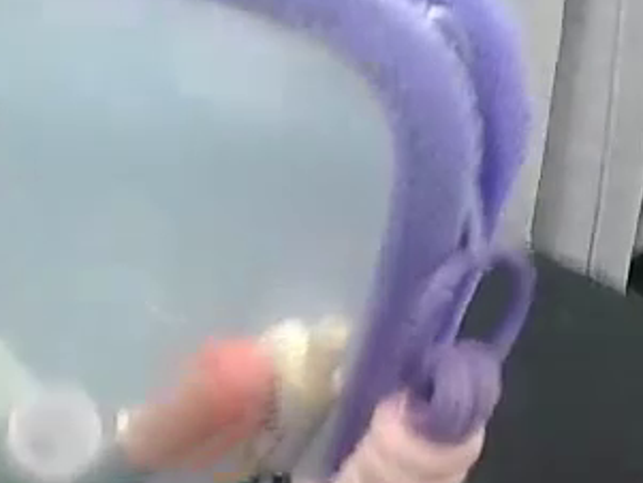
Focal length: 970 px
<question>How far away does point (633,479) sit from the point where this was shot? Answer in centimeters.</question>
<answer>About 31 centimeters</answer>
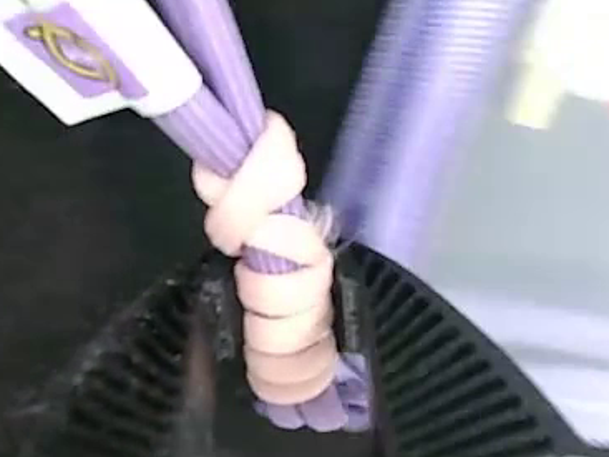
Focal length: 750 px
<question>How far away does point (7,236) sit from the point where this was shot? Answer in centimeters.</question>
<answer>About 14 centimeters</answer>
